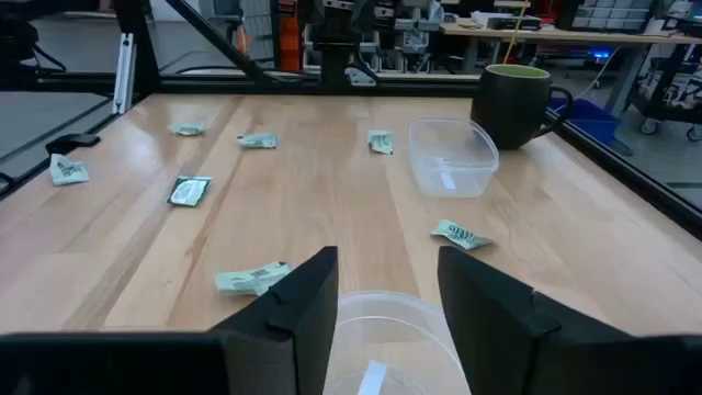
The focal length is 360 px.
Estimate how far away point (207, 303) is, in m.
0.269
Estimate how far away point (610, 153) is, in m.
0.486
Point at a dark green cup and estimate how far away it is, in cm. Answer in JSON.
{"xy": [516, 88], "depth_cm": 46.1}
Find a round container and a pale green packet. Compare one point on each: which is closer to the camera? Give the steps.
Round container: at (393, 334), depth ≈ 24.9 cm
Pale green packet: at (450, 229), depth ≈ 35.0 cm
Depths: 24.9 < 35.0
Closer: round container
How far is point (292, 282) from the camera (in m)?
0.078
